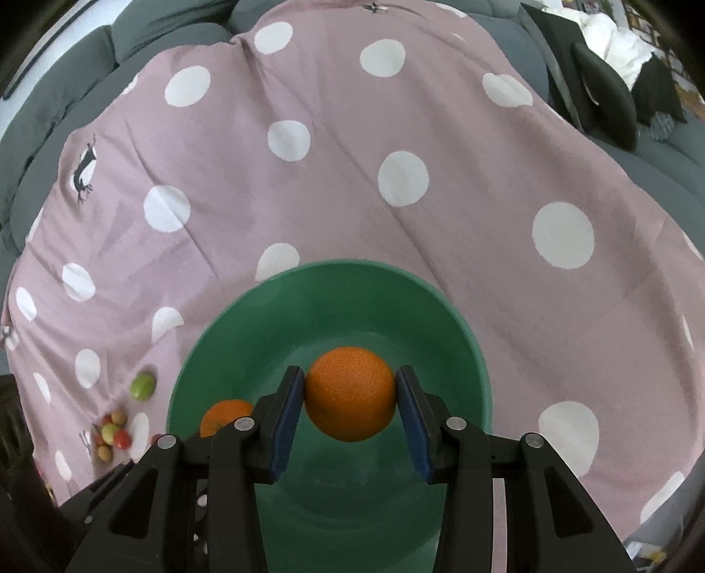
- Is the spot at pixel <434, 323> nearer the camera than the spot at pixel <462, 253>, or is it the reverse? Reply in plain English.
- Looking at the spot at pixel <434, 323> and the spot at pixel <462, 253>, the camera sits closer to the spot at pixel <434, 323>.
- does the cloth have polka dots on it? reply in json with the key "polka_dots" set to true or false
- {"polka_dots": true}
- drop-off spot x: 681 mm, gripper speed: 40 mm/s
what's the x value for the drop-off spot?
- the drop-off spot x is 681 mm.
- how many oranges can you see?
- there are two oranges.
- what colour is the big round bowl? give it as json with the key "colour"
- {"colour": "green"}
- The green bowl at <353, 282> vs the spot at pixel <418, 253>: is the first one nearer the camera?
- Yep.
